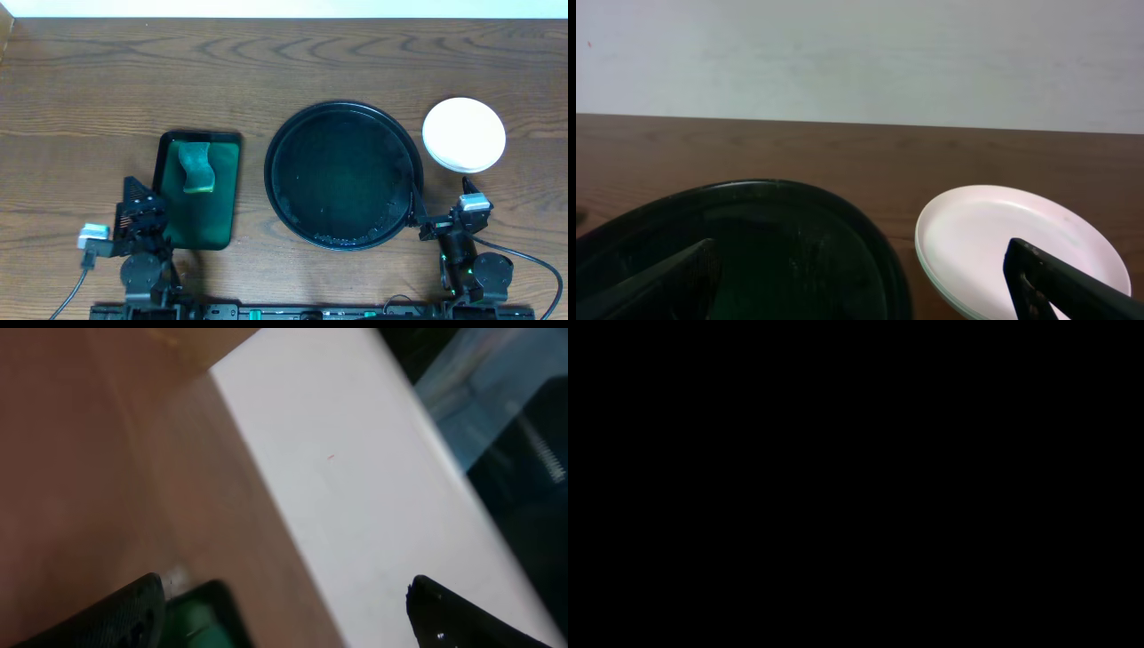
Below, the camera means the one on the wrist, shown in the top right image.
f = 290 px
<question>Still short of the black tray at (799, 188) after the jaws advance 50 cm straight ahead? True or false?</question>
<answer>False</answer>
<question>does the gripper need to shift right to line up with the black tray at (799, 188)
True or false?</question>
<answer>False</answer>
